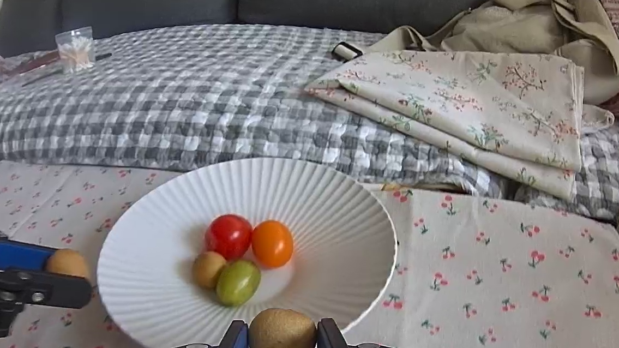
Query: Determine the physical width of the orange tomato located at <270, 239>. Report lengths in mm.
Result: about 30 mm
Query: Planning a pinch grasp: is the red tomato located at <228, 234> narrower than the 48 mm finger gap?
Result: yes
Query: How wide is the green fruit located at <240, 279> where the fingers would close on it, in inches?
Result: about 1.3 in
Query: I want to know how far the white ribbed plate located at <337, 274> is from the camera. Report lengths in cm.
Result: about 27.6 cm
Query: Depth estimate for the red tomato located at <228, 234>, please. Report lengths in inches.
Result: about 11.8 in
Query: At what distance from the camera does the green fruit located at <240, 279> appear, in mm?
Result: about 272 mm
